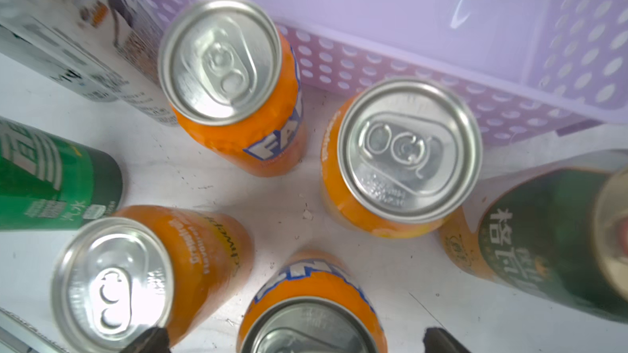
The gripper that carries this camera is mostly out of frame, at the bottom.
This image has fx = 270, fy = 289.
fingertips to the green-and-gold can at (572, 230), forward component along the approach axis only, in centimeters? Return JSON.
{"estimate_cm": 2.3}
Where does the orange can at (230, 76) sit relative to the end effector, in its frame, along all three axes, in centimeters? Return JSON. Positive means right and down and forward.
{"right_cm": -3.0, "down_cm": -7.7, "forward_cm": 6.1}
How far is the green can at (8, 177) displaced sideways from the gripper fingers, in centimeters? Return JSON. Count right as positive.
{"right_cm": -15.8}
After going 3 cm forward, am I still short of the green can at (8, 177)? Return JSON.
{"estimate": true}
